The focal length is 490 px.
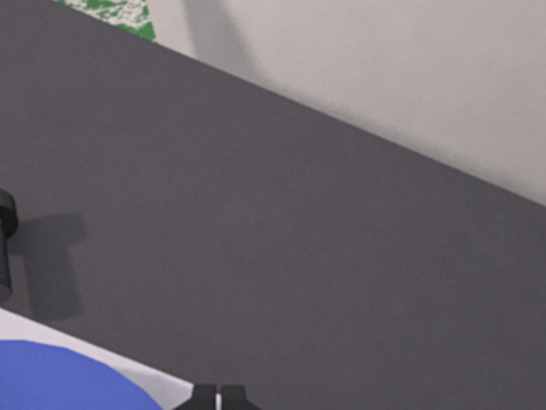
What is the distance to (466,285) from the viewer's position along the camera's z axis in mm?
221

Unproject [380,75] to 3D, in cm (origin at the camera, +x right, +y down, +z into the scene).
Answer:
(11.3, -13.8, 54.5)

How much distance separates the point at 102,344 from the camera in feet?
0.699

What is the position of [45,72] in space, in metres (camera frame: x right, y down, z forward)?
(-0.172, -0.100, 0.356)

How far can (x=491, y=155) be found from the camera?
524 mm

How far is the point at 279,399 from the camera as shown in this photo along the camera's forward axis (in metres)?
0.194

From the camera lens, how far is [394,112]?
56.6 centimetres

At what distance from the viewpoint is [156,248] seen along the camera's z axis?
0.803 ft

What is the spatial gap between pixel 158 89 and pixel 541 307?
251 mm

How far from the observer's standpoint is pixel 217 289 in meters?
0.227

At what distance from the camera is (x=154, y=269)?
0.237 meters

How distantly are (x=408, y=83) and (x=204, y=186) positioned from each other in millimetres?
334

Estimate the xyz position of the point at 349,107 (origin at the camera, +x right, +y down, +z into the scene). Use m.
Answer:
(0.090, -0.116, 0.606)

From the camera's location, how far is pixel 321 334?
0.691 feet
